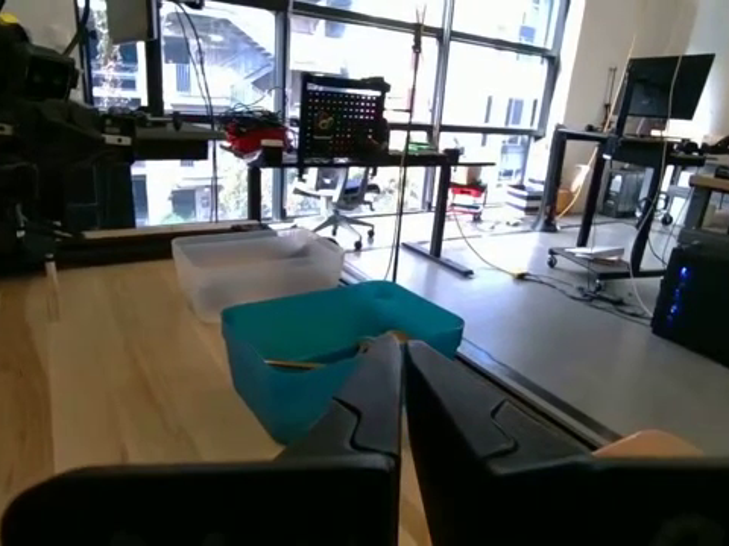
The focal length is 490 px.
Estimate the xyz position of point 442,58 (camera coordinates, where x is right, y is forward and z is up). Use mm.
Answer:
(686, 4306, 1885)

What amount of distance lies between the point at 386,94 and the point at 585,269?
2.123 meters

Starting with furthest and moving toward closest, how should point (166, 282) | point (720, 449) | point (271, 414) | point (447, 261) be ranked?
1. point (447, 261)
2. point (720, 449)
3. point (166, 282)
4. point (271, 414)

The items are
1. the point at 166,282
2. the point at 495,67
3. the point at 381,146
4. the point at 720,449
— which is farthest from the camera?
the point at 495,67

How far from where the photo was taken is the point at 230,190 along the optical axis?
10.917 feet

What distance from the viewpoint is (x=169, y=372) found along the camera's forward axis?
0.443m

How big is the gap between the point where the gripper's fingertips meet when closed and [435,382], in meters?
0.028

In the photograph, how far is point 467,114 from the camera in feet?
15.284

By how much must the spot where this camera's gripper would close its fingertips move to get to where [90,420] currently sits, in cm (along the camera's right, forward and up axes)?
(-22.0, 26.3, -9.4)

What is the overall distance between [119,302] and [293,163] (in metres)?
2.061

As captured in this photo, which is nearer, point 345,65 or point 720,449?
point 720,449

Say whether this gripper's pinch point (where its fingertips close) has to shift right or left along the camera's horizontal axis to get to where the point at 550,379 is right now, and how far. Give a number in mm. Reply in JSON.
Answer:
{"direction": "right", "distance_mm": 815}

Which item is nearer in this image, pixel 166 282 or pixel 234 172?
pixel 166 282

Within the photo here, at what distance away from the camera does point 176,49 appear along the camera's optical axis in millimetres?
3213

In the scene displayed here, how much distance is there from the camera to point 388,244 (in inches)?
153.67

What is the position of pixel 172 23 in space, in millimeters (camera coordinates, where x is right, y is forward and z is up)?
(-1243, 3159, 1615)

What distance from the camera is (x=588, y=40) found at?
463.1 centimetres

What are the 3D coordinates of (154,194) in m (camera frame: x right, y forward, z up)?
(-1.444, 3.363, 0.536)

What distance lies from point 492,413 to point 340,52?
4.095 m

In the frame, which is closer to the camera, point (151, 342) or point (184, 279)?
point (151, 342)

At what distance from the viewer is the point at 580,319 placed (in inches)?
112.02

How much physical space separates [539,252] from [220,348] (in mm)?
3917

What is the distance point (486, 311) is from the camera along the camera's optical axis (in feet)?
9.366

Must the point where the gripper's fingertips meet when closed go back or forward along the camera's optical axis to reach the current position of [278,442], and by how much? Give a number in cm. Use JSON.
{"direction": "forward", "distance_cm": 25.6}

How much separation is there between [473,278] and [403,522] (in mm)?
3167

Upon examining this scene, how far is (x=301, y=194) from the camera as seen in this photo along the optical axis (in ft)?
12.204

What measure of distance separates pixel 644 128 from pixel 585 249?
959 mm
